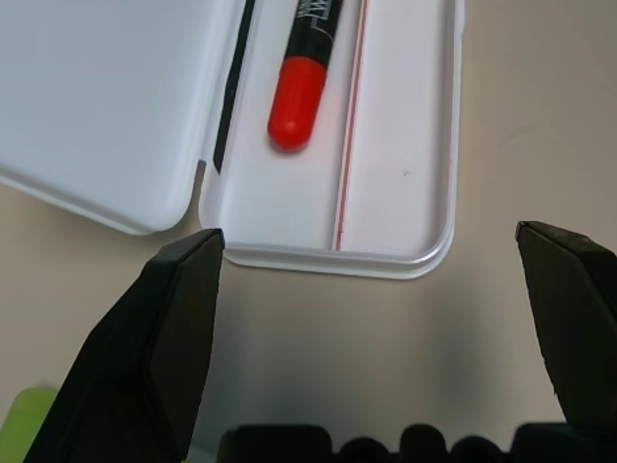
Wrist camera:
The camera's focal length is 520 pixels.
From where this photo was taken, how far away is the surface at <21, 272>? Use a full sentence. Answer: The camera sees the surface at <21, 272> at a depth of 19.0 cm.
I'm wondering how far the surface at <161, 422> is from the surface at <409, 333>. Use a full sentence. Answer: The straight-line distance between the surface at <409, 333> and the surface at <161, 422> is 9.7 cm.
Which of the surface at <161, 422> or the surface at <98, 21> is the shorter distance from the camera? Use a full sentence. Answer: Weighing the surface at <161, 422> against the surface at <98, 21> for camera distance, the nearer is the surface at <161, 422>.
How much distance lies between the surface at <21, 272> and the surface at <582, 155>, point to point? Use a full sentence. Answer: The real-world distance between the surface at <21, 272> and the surface at <582, 155> is approximately 20.4 cm.
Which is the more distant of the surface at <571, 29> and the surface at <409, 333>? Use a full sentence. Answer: Out of the surface at <571, 29> and the surface at <409, 333>, the one further from the camera is the surface at <571, 29>.
